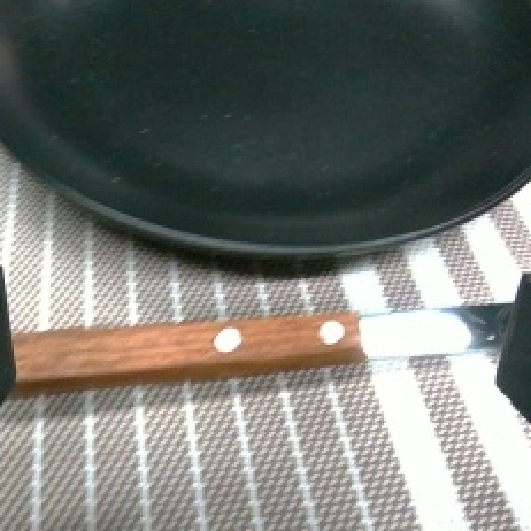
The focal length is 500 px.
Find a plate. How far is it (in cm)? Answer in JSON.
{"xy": [274, 99], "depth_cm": 19.0}
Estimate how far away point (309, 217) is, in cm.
15.0
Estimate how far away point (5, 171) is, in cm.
17.8
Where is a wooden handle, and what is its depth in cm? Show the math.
Location: (182, 345)
Opposite edges: (186, 323), (191, 378)
Size in the image = sqrt((191 - 186)**2 + (378 - 323)**2) = 55 px
True size ~ 1.4 cm
Depth = focal length * true size / size in the image = 500 * 1.4 / 55 = 12.7 cm
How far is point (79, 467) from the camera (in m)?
0.124
